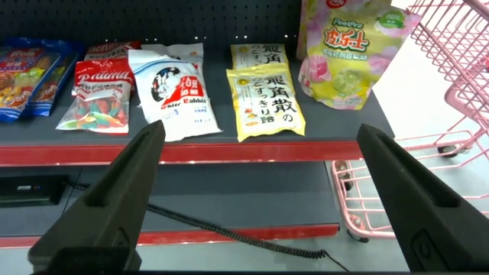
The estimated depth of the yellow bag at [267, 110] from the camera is 18.5 inches.
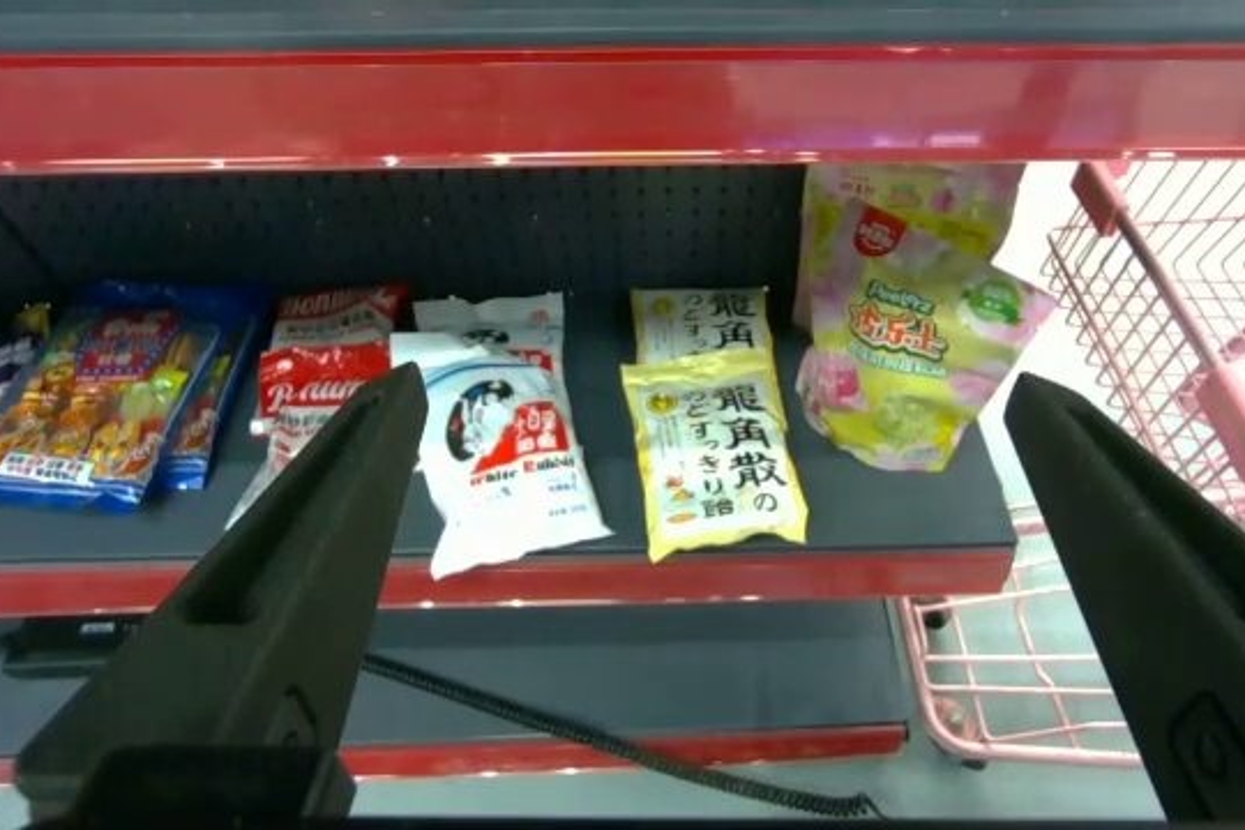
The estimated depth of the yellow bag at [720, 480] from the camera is 23.7 inches.
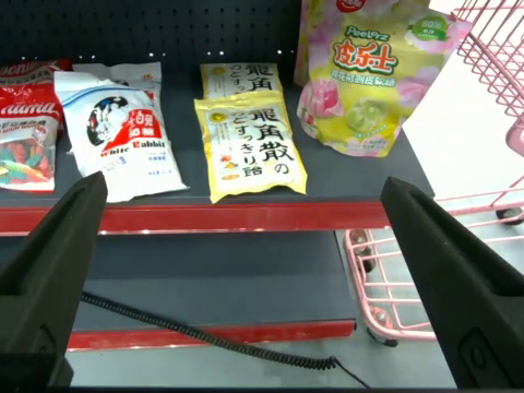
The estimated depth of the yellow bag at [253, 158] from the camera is 18.4 inches.
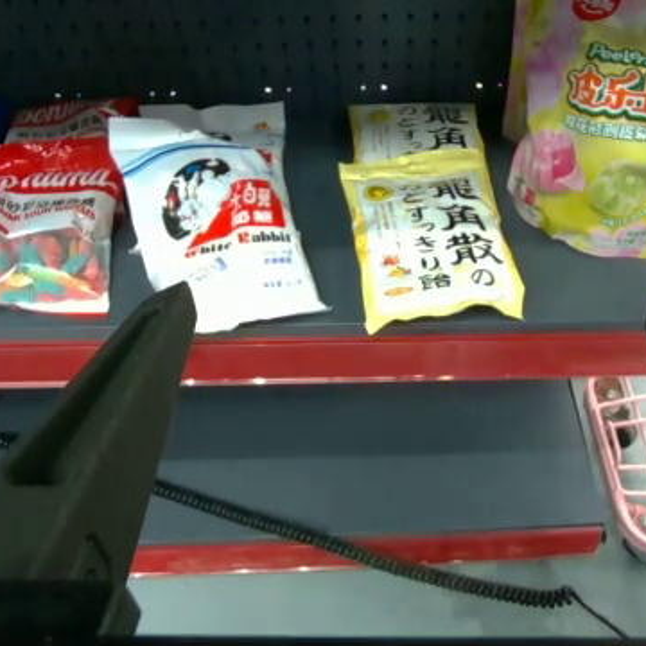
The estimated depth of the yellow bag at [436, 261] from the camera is 18.4 inches.
